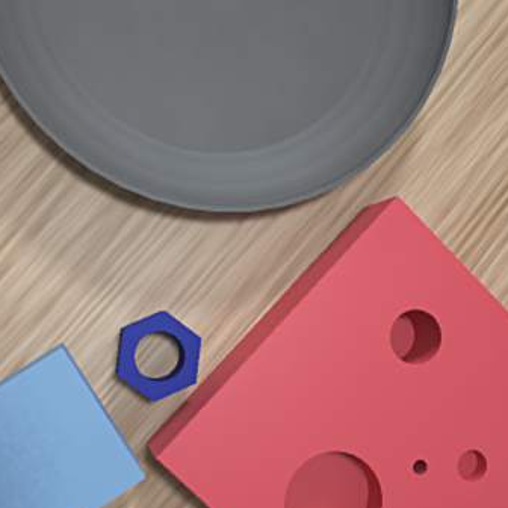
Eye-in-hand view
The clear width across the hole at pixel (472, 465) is 1.3 cm.
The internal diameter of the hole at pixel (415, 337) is 2.2 cm.
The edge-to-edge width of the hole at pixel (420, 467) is 0.6 cm.
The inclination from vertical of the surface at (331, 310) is 90°.
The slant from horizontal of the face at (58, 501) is 0°.
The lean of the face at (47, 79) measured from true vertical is 63°.
